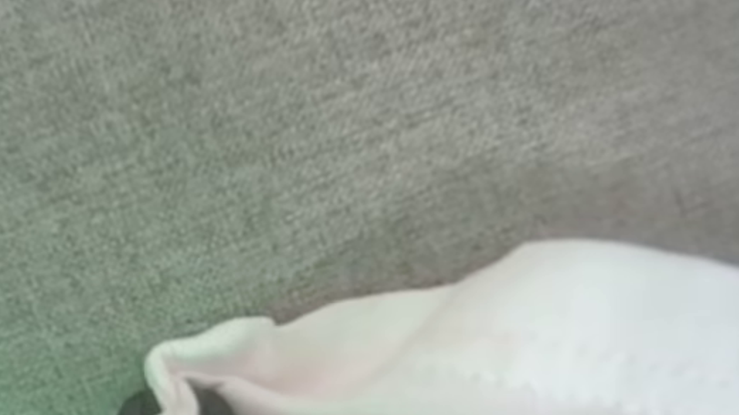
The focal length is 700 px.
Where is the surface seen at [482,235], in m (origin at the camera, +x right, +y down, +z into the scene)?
(0.018, 0.005, 0.125)

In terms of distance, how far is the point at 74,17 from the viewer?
0.106m

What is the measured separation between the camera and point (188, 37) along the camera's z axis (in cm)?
11.2

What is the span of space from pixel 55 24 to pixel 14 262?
0.040 m

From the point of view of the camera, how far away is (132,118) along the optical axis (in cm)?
10.9

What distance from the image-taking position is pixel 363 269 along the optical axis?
11.9 centimetres

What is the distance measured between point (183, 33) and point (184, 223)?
3.1 centimetres

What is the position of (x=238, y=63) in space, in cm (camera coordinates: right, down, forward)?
(-2.2, -2.4, 11.4)

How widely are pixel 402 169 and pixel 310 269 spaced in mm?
23

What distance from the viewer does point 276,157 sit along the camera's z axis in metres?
0.116

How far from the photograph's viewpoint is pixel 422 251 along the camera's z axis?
4.80 inches

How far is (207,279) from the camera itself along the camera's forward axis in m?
0.111

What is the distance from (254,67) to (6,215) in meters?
0.048

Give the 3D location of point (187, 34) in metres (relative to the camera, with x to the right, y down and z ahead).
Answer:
(-0.030, -0.029, 0.112)

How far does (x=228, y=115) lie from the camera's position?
11.4cm

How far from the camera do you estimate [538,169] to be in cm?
12.5
